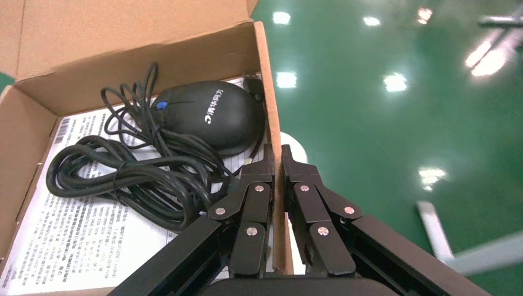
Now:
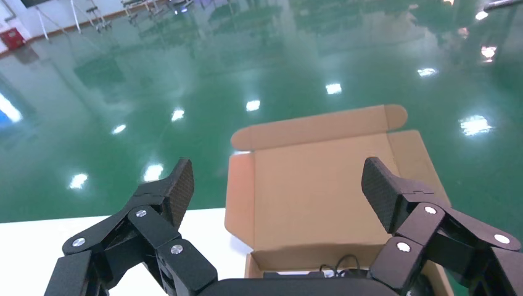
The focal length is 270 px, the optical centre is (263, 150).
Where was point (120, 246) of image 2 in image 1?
on the gripper
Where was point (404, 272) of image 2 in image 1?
on the gripper
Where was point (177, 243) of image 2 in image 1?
on the gripper
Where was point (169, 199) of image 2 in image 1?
on the gripper
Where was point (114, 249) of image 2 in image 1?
on the gripper
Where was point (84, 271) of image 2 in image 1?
on the gripper
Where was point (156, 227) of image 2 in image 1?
on the gripper
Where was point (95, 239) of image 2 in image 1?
on the gripper
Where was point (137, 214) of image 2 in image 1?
on the gripper
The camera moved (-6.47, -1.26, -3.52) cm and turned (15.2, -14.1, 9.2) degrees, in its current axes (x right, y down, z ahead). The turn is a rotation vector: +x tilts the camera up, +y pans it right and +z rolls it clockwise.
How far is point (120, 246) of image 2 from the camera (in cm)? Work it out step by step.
Same point in image 1: it moves with the camera, so can't triangulate
Depth by eye ~ 9.3 cm
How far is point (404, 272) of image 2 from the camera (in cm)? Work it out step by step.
Same point in image 1: it moves with the camera, so can't triangulate
Depth by eye ~ 7.1 cm
